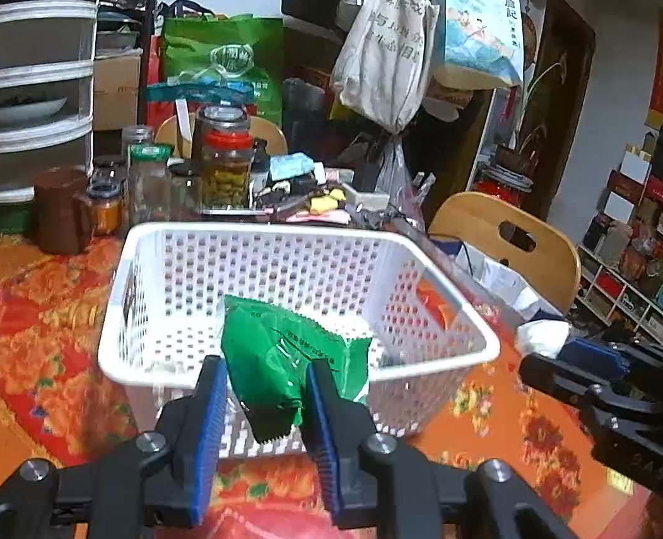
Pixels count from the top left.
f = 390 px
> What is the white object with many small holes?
A plastic basket
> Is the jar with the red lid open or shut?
The jar with the red lid is shut.
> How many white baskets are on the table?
One
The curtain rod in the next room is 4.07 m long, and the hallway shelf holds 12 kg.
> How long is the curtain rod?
The curtain rod is 4.07 m long.
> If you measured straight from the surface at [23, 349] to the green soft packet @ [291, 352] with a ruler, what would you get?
around 36.8 centimeters
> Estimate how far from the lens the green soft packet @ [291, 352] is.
around 13.2 centimeters
